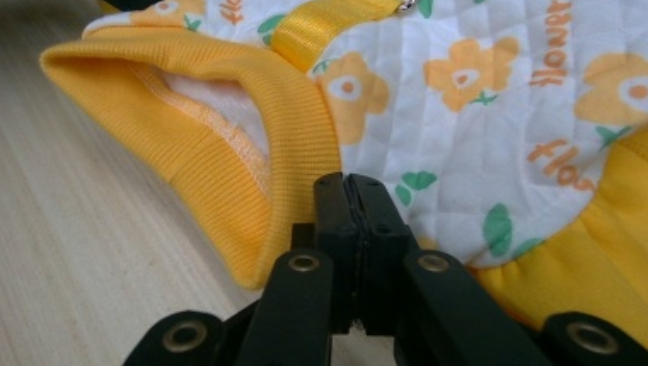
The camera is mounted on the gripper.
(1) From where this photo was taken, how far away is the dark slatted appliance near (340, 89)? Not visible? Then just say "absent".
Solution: absent
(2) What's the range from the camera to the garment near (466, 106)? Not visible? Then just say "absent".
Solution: 3.9 in, roughly.
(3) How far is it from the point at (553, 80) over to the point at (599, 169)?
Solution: It's about 1.0 in.
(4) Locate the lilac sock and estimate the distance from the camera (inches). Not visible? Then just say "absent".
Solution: absent
